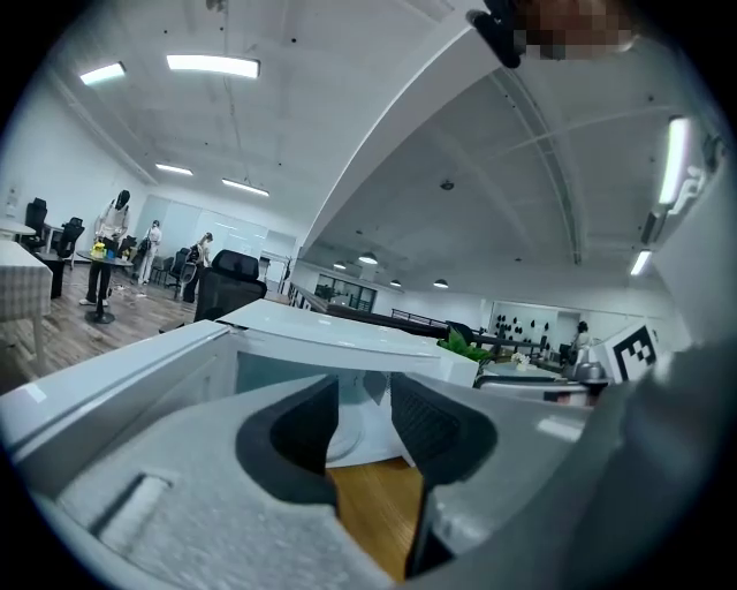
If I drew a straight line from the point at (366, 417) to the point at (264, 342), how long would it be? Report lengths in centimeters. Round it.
31 centimeters or so.

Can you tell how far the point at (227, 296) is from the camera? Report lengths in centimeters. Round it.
The point at (227, 296) sits about 104 centimeters away.

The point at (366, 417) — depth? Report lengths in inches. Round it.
I'd estimate 14 inches.

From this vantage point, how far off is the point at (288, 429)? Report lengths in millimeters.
Somewhere near 52 millimeters.

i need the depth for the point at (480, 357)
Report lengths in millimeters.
I'd say 435 millimeters.

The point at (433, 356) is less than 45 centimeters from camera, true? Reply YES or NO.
YES.

